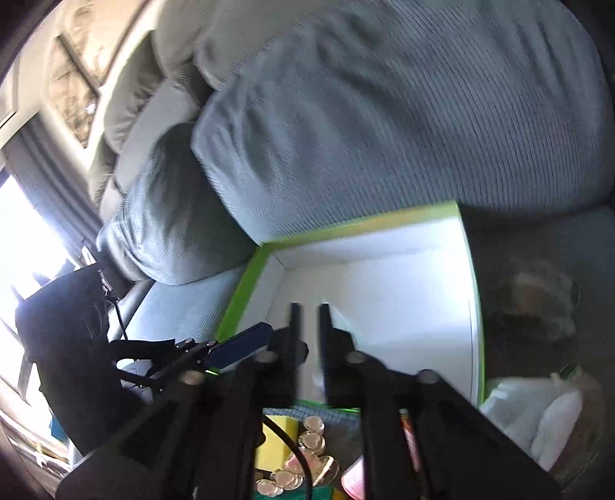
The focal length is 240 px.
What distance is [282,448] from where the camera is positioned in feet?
0.528

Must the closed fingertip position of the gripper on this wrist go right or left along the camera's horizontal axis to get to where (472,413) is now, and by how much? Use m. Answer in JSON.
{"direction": "right", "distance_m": 0.048}

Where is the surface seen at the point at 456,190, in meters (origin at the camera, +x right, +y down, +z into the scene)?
(0.150, -0.062, 0.202)

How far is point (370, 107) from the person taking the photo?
0.652 ft

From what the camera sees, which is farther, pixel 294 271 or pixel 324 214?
pixel 294 271

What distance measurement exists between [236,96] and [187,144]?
0.164 m

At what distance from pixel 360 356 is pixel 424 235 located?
222 millimetres

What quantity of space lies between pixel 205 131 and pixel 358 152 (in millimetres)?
245

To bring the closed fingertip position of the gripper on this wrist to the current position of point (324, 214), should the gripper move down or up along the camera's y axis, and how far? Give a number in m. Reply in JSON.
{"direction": "up", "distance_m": 0.080}

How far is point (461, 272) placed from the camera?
8.81 inches

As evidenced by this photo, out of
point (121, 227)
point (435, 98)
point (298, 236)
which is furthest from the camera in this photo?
point (121, 227)

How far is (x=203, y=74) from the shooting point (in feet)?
1.215

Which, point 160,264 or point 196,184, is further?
point 160,264

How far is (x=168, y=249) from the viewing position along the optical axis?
48.1 centimetres

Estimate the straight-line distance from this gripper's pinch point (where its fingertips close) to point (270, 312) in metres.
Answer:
0.227

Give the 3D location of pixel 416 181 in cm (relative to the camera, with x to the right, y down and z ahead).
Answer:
(10.9, -7.0, 21.5)

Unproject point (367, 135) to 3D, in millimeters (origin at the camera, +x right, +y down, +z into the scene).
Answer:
(59, -115, 212)

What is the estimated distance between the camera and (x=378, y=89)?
188 millimetres

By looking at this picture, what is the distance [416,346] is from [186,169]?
0.450 m

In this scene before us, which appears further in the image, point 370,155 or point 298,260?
point 298,260

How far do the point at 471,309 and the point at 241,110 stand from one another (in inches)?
13.75

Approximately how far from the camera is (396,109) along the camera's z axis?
0.189 meters

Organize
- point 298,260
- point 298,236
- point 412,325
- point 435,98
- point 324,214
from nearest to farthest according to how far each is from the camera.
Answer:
point 435,98 < point 412,325 < point 324,214 < point 298,236 < point 298,260

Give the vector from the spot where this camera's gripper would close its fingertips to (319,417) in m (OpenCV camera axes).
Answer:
(0.009, 0.120, 0.052)

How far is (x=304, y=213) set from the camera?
291mm

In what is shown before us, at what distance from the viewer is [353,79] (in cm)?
19.4

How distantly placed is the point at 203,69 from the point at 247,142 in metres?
0.301
